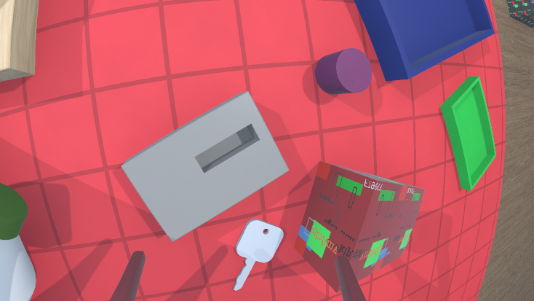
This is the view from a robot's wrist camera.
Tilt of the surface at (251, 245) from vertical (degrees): 90
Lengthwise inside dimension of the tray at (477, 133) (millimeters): 86
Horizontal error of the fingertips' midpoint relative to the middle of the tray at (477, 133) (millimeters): 248
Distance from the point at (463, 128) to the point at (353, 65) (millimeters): 159
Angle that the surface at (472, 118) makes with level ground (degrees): 0
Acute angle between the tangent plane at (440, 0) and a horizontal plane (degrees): 0
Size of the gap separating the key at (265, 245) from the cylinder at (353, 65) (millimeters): 91
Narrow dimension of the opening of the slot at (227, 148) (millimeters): 10
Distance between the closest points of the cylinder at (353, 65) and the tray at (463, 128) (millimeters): 103
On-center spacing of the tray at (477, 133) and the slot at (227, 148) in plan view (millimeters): 239
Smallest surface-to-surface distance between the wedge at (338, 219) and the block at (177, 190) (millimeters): 29
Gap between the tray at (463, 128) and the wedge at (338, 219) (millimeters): 49
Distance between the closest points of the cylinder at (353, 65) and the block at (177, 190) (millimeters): 48
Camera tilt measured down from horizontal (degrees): 70
